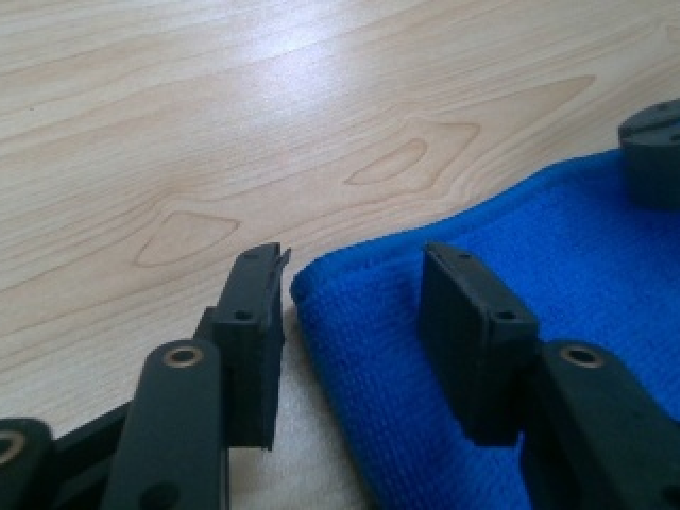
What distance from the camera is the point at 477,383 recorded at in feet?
0.249

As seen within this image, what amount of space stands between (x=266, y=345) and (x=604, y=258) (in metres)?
0.108

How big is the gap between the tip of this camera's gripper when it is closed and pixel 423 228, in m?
0.030

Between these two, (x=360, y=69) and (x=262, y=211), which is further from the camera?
(x=360, y=69)

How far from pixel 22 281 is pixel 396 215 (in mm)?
107

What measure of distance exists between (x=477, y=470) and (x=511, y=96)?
0.494ft

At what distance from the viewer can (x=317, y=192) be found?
14.5 centimetres

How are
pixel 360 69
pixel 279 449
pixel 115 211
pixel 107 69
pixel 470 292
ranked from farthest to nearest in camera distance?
1. pixel 360 69
2. pixel 107 69
3. pixel 115 211
4. pixel 279 449
5. pixel 470 292

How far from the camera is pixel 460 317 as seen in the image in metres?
0.082

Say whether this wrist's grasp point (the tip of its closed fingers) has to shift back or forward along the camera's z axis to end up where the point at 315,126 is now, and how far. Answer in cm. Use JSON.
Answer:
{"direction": "forward", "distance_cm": 4.6}

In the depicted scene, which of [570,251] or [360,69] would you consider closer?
[570,251]

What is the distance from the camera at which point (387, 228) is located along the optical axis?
144mm

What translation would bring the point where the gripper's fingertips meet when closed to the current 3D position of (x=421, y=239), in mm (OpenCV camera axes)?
(21, -12, 10)

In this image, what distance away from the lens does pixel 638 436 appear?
55mm

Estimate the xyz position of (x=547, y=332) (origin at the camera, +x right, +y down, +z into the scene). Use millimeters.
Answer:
(50, 19, 115)

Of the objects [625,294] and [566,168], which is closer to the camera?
[625,294]

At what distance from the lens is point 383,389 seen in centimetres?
9.3

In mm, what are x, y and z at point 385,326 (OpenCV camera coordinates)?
(10, 15, 100)

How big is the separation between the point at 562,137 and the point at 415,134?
2.35 inches

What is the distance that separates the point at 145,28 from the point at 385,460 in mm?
172

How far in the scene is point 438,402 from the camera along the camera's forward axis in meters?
0.095

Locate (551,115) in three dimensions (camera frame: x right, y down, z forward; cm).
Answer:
(8.3, -5.5, 18.8)

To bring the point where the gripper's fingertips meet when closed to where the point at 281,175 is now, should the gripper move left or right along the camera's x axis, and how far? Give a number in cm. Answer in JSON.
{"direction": "left", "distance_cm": 2.0}

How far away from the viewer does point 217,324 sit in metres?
0.070

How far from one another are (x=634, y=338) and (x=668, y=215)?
59 mm

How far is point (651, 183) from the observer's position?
5.37 inches

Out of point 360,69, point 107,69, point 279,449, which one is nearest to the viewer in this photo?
point 279,449
